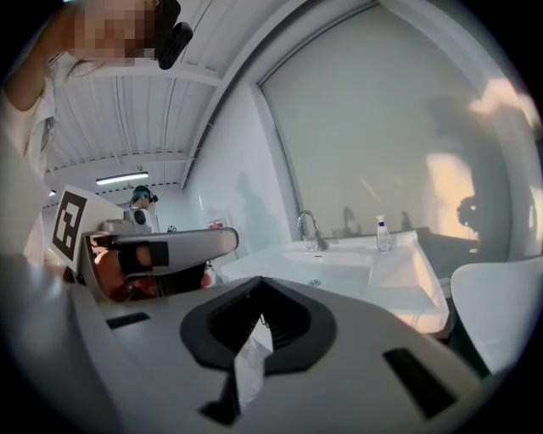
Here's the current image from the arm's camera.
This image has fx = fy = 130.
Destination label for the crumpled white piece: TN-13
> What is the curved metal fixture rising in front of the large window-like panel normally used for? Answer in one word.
Washing
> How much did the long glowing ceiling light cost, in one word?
Unknown
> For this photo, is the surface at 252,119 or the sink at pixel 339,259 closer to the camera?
the sink at pixel 339,259
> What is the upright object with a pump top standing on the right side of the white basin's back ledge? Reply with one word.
Bottle
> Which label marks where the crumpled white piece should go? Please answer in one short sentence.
The crumpled white piece should go to TN-13.
